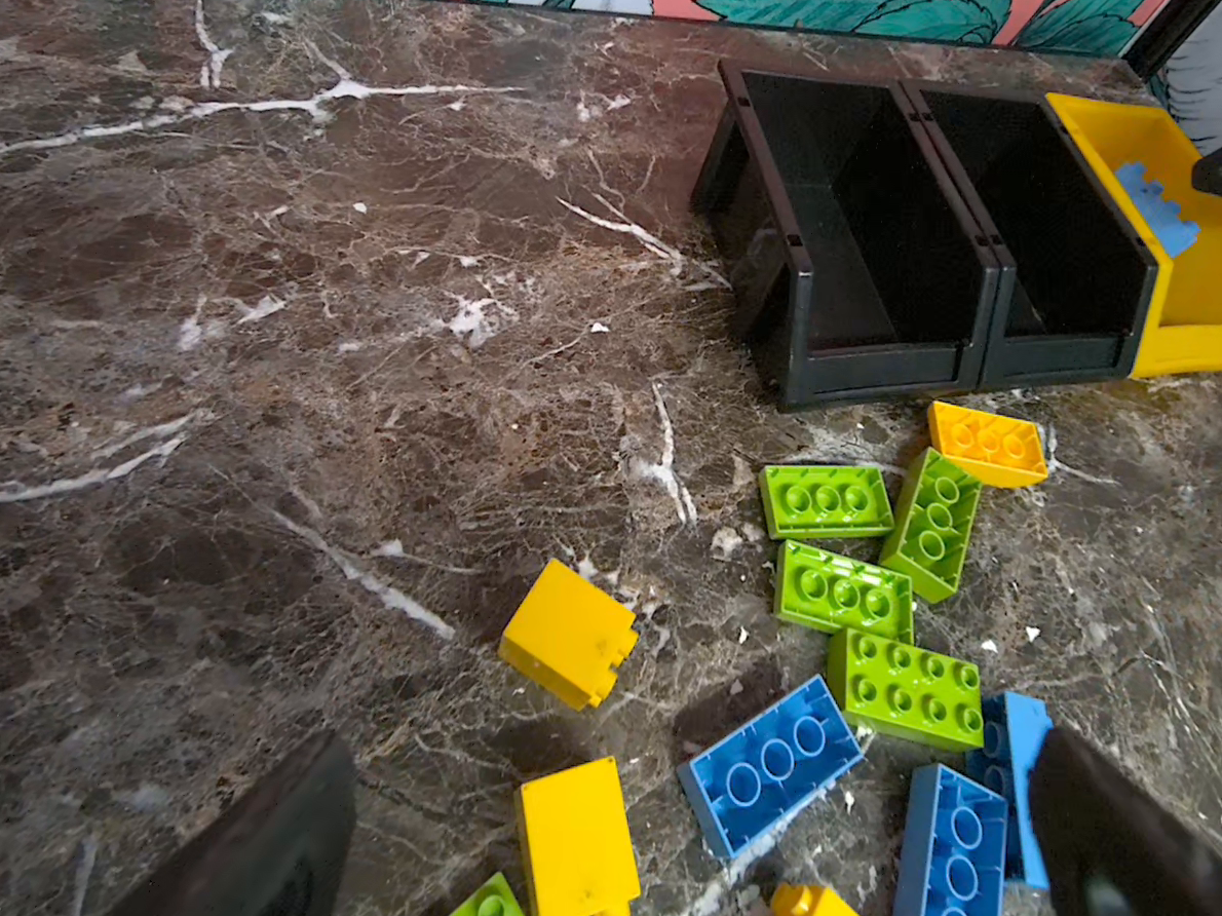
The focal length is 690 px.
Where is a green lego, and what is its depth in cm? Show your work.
Location: (906, 690)
Edge pixels: (827, 669), (980, 713)
Size in pixels = sqrt((980 - 827)^2 + (713 - 669)^2) = 159 px
Real size: about 6.6 cm
Depth = focal length * real size / size in pixels = 690 * 6.6 / 159 = 28.6 cm
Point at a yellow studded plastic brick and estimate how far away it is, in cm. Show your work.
Location: (571, 635)
Edge pixels: (522, 604), (615, 668)
Size in pixels = sqrt((615 - 522)^2 + (668 - 604)^2) = 113 px
Real size: about 4.0 cm
Depth = focal length * real size / size in pixels = 690 * 4.0 / 113 = 24.4 cm
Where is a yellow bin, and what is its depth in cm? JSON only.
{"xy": [1214, 297], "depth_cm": 47.7}
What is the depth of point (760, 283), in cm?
35.5
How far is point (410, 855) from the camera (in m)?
0.233
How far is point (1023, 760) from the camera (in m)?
0.279
